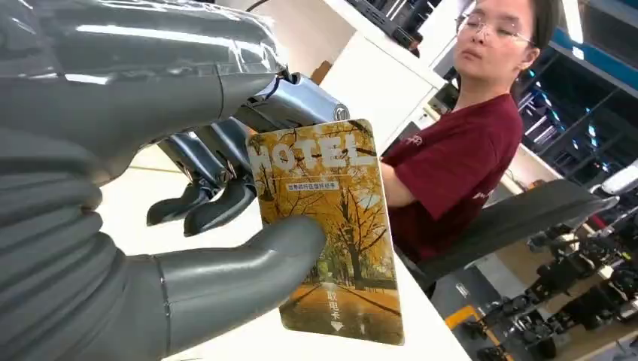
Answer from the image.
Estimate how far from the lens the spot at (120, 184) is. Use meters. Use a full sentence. In camera coordinates, the spot at (120, 184) has a depth of 0.288 m.
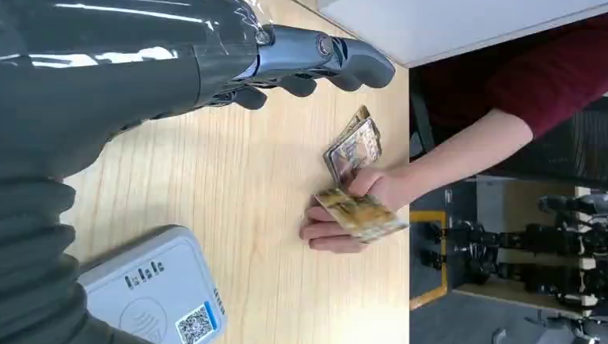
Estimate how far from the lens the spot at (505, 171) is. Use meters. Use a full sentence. In camera coordinates, the spot at (505, 171) has a depth of 0.645 m.
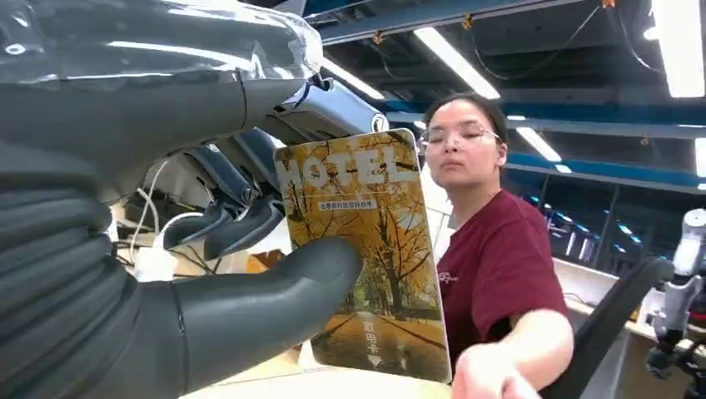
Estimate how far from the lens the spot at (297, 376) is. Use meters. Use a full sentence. In camera coordinates, the spot at (297, 376) has a depth of 0.374 m.
